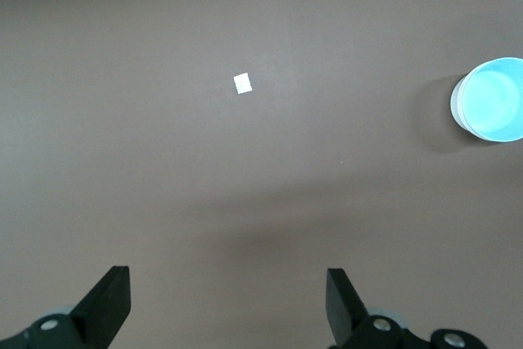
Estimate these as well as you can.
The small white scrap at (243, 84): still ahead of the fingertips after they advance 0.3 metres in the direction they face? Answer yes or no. yes
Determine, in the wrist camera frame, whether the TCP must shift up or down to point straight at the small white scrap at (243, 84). up
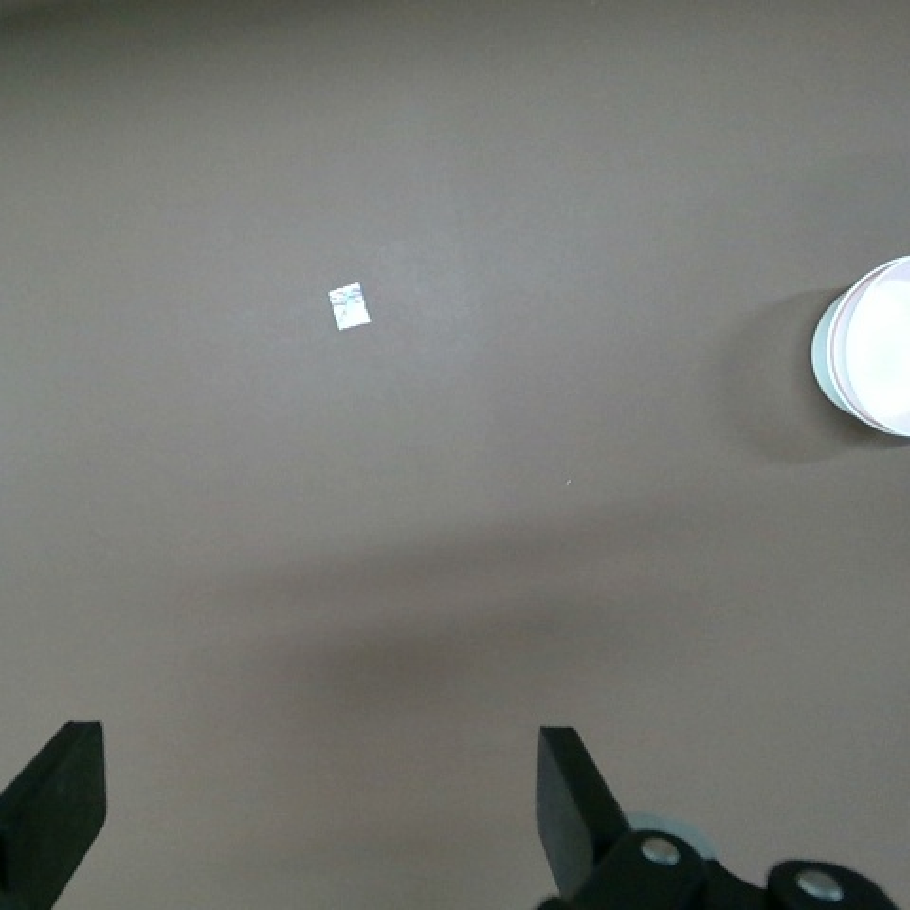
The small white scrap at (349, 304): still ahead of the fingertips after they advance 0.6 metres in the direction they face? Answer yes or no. no
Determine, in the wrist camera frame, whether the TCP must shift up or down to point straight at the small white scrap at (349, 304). up
